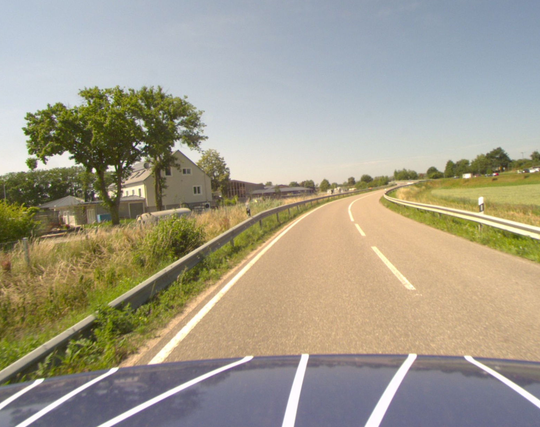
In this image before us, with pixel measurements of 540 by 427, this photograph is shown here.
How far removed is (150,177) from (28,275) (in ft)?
141

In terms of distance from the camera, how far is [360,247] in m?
9.09

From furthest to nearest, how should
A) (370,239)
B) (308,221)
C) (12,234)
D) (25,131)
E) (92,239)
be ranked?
(25,131)
(12,234)
(308,221)
(92,239)
(370,239)

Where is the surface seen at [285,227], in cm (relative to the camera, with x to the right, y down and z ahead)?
(84, 65, 1511)

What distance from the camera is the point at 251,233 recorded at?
42.5 ft

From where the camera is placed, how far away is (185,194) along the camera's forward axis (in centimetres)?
5327

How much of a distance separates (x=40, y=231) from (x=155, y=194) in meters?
28.3

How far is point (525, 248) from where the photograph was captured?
716cm

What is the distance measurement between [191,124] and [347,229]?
37825mm

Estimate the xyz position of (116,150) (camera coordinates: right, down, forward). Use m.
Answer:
(-15.66, -6.58, 34.72)

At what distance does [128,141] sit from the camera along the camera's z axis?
3476 cm

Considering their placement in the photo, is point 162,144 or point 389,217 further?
point 162,144

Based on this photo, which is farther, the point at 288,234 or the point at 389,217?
the point at 389,217

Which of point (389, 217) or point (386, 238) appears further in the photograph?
point (389, 217)

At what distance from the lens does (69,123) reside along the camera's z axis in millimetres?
32454

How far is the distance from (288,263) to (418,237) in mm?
5685

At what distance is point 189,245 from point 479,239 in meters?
8.59

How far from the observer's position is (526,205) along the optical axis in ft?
63.2

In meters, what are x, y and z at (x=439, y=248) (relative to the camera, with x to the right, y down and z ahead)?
(4.75, 0.98, 8.42)

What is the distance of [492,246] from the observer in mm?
7966

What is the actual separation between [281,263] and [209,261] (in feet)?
5.34

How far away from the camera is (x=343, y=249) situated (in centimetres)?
898

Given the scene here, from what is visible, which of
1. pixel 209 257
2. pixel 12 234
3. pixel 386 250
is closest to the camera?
pixel 209 257
